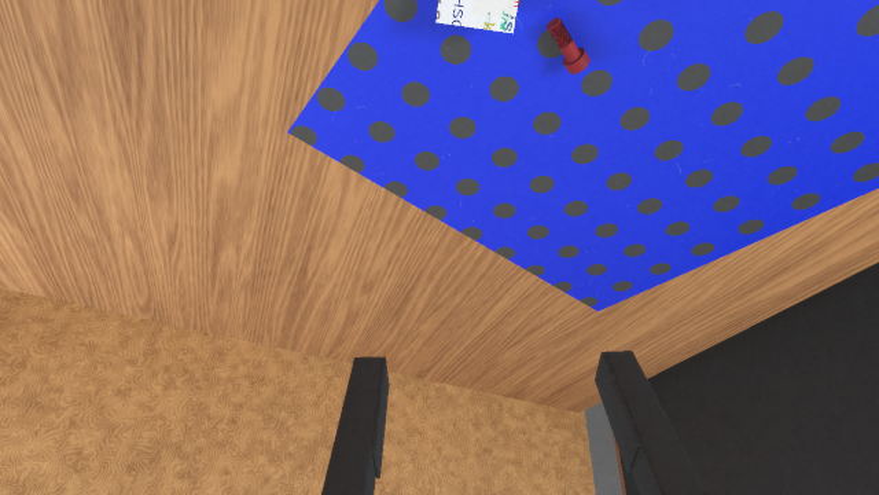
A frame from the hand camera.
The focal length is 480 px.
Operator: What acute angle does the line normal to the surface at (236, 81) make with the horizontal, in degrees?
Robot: 90°.
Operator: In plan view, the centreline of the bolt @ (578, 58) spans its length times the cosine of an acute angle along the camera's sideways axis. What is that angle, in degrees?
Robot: 51°.
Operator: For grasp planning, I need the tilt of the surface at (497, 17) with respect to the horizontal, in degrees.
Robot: 31°.
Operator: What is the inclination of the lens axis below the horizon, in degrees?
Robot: 38°.
